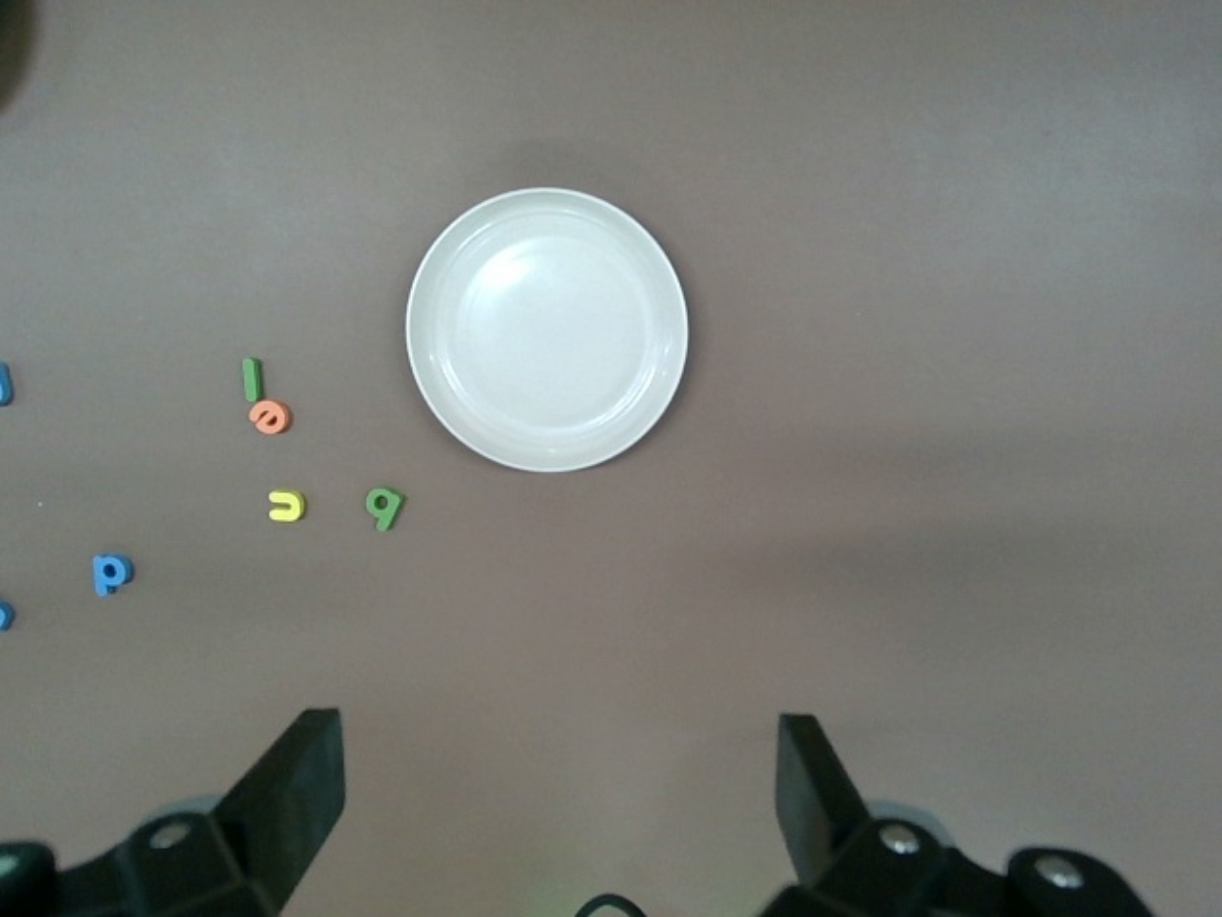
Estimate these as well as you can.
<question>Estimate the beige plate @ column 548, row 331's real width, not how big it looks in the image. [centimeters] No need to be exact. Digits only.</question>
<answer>20</answer>
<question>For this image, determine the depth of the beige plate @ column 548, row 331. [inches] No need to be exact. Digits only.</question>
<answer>21</answer>
